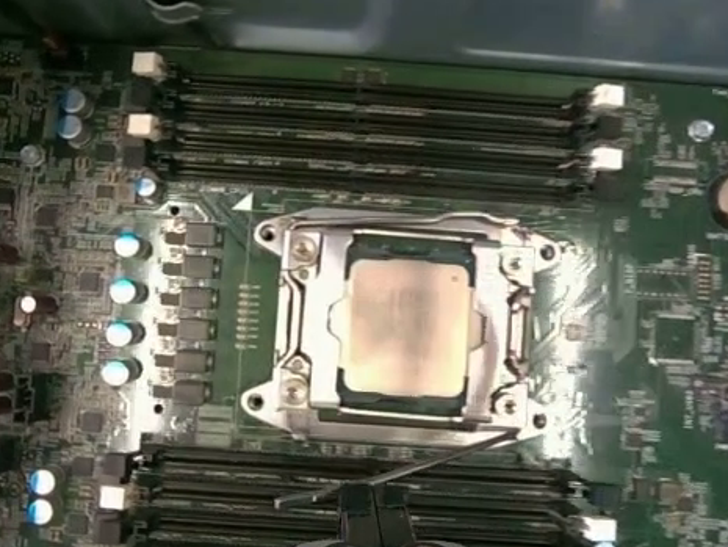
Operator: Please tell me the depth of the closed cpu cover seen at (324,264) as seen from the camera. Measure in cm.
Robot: 20.1 cm.
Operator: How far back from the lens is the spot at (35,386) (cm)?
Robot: 19.7 cm.
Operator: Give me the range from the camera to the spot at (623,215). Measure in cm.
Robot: 21.6 cm.
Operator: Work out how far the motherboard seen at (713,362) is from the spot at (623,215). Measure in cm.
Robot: 5.8 cm.
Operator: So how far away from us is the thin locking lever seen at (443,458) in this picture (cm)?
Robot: 20.4 cm.
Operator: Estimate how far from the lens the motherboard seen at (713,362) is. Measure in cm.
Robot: 21.4 cm.
